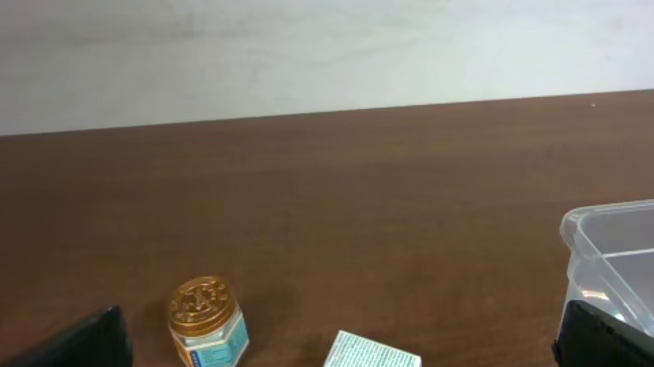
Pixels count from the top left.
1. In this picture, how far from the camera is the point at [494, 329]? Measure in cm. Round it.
Around 29 cm.
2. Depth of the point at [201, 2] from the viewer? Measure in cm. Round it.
Around 55 cm.
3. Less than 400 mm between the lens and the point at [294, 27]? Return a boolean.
False
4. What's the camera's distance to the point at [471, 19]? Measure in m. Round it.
Around 0.57 m.
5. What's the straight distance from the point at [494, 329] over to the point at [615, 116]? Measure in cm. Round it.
Around 41 cm.
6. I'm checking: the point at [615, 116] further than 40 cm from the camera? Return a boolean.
True
